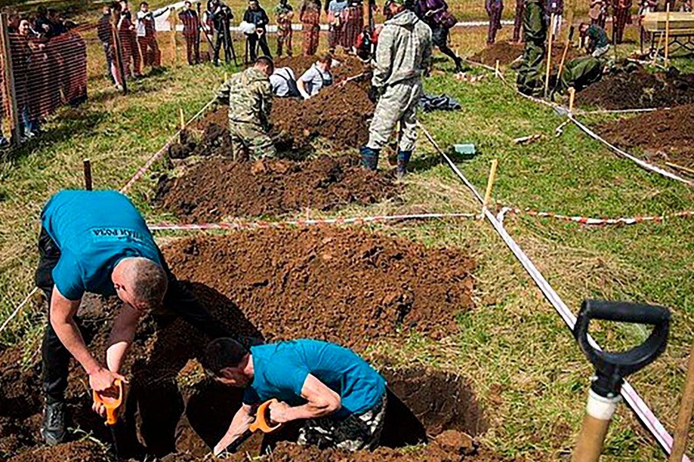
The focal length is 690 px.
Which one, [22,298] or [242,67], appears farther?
[242,67]

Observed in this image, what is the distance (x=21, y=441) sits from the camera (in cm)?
396

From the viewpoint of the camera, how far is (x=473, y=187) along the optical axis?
8.04 metres

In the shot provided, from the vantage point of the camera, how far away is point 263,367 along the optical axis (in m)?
3.87

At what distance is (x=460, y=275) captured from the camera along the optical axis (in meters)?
5.83

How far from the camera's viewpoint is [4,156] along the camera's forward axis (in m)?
9.08

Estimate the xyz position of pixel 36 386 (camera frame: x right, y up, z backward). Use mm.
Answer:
(-2101, -1055, -4514)

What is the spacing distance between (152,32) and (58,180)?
9.84 m

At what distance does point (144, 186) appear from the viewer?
8190 mm

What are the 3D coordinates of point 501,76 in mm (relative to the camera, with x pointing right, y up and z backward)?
(3331, 3348, -15323)

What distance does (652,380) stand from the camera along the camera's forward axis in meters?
4.54

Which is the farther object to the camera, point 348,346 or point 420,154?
point 420,154

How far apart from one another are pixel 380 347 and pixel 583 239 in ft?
8.76

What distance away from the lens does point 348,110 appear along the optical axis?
1102 cm

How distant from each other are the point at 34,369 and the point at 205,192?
3.43m

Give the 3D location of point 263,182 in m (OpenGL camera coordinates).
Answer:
(-0.95, 0.55, -7.77)

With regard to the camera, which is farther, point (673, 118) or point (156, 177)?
point (673, 118)

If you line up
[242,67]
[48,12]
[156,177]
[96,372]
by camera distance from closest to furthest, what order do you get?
1. [96,372]
2. [156,177]
3. [48,12]
4. [242,67]

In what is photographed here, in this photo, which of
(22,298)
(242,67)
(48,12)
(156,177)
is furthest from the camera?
(242,67)

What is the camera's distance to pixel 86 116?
12.1m

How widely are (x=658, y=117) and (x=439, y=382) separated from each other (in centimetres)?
817

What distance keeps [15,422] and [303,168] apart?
4818 millimetres

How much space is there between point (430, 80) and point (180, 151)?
740 centimetres
